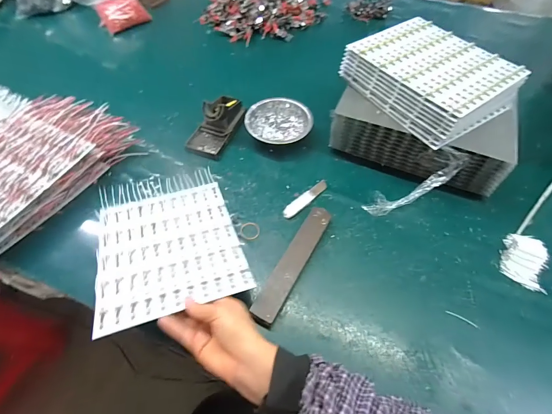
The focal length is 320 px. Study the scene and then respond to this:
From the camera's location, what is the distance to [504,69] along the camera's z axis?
0.537 metres

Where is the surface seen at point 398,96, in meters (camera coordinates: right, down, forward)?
(0.199, -0.179, 0.520)

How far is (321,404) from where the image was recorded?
296 millimetres

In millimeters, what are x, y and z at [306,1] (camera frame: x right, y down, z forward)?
(87, -595, 933)

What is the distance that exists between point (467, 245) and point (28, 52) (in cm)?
151.1

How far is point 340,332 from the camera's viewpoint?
1.400 feet

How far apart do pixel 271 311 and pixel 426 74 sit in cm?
44.3

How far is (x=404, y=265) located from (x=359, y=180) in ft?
0.573

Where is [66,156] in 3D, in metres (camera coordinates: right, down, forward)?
(-0.343, -0.083, 0.526)

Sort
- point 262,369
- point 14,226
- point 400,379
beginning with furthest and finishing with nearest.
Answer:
point 14,226 → point 400,379 → point 262,369

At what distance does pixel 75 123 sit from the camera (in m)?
0.567

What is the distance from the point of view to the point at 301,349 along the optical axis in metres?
0.417

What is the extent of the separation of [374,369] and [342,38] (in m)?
0.858

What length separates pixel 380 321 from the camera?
1.425 feet

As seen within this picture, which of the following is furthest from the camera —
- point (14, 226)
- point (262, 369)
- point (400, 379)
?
point (14, 226)

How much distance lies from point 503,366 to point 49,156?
0.723 metres

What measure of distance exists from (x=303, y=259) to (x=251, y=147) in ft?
0.859

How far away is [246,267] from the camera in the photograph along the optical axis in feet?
1.466

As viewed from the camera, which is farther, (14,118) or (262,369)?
(14,118)

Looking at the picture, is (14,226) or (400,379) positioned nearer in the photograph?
(400,379)

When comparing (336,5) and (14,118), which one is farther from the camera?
(336,5)

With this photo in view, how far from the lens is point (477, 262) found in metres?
0.494

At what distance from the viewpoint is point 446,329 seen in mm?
434
